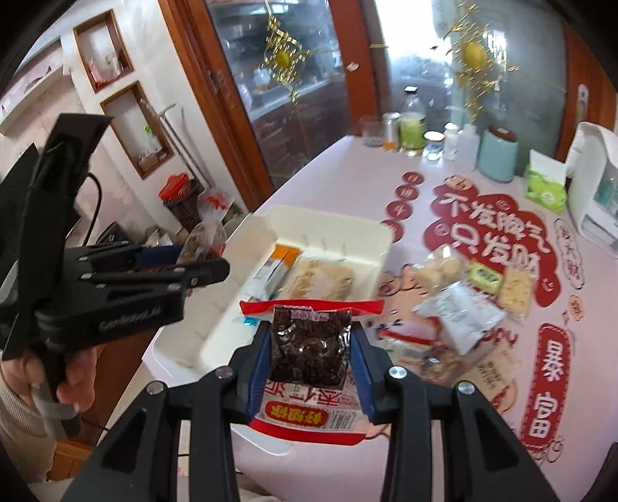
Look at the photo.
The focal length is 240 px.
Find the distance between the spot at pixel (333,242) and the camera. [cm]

39.3 centimetres

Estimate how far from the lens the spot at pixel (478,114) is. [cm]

43.0 centimetres

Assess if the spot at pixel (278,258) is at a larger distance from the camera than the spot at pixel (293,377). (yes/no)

yes

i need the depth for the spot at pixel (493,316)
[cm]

23.2 centimetres

